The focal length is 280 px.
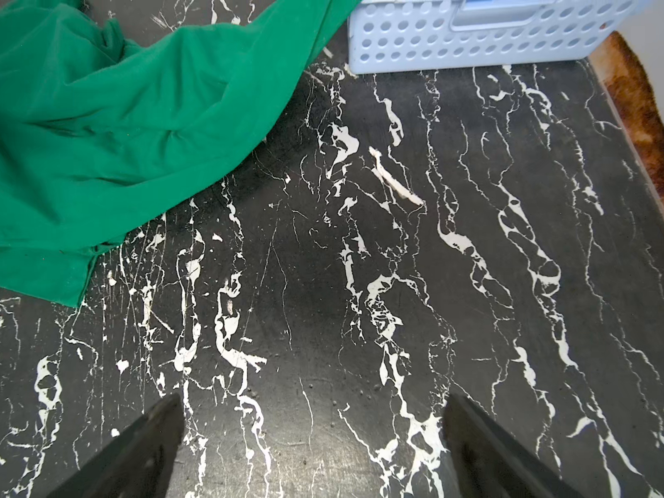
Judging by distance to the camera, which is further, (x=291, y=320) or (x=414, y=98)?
(x=414, y=98)

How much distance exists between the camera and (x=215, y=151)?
0.833 feet

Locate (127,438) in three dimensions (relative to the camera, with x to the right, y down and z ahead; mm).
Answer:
(-53, 45, 67)

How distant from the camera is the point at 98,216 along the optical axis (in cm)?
24.5

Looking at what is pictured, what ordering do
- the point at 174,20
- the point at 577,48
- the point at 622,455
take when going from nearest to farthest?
the point at 622,455 → the point at 577,48 → the point at 174,20

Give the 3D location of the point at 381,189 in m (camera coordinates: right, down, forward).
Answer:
(0.046, -0.053, 0.273)

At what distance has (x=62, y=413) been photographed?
0.749 ft

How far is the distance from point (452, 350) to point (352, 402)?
3.67 inches

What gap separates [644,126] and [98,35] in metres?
0.584

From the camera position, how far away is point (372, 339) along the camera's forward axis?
242 mm

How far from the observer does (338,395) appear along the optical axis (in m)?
0.232

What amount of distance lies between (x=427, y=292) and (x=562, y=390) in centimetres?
12.3

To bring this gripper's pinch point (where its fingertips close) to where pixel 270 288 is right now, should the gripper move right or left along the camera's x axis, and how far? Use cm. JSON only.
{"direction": "left", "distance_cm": 5.1}

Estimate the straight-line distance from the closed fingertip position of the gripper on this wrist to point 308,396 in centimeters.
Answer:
15.2

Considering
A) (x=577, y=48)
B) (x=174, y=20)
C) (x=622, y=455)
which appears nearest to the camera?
(x=622, y=455)

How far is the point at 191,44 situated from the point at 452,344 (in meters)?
0.340

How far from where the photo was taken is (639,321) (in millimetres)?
245

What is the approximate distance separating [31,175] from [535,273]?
457mm

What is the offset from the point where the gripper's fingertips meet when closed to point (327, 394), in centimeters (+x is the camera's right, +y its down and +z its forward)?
(0.1, 6.1, 13.8)

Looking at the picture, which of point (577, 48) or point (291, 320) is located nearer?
point (291, 320)

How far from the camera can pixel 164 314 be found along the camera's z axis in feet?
0.811

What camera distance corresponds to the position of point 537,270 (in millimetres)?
255

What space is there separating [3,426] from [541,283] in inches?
19.18

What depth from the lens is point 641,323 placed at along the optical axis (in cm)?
24.5

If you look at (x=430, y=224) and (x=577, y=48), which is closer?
(x=430, y=224)

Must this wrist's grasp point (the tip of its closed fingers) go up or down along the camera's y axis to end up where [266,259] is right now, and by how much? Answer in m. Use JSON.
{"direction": "up", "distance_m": 0.042}

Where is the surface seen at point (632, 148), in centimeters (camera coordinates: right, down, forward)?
(27.9, -8.7, 28.1)
